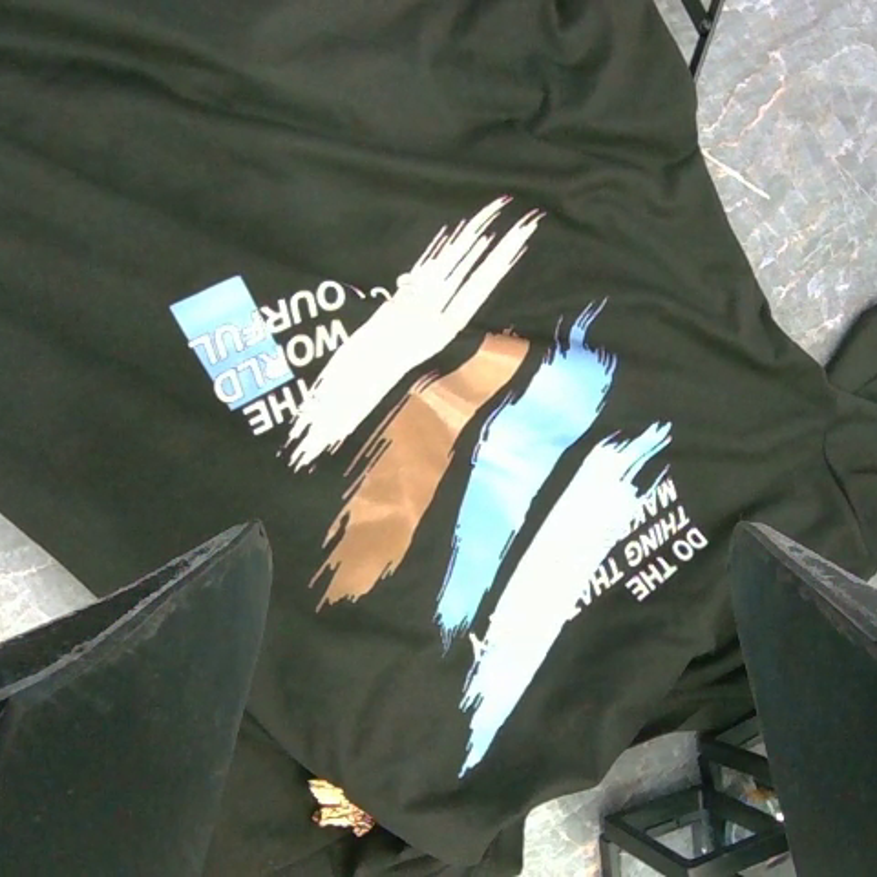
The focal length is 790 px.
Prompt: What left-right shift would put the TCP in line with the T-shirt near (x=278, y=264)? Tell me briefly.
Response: I'd say 9.8cm to the left.

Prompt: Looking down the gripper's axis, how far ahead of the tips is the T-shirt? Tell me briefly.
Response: The T-shirt is 20.1cm ahead.

